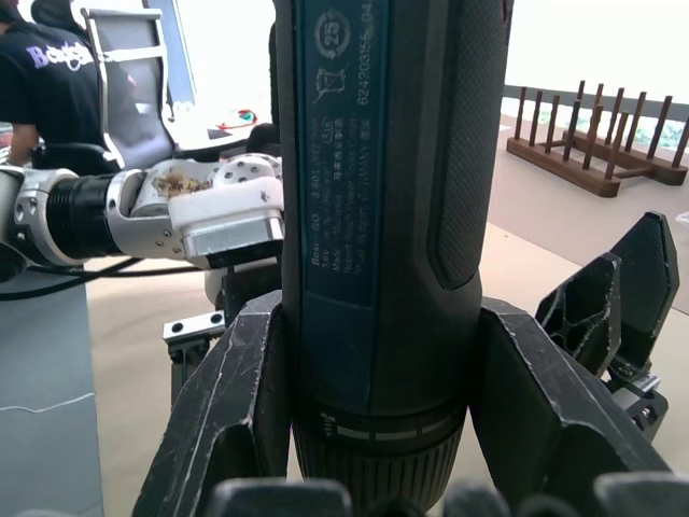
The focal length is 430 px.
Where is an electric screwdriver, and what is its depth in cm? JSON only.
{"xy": [391, 86], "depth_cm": 5.7}
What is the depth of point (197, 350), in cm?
19.0
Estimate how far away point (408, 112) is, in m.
0.058
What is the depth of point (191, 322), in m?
0.197
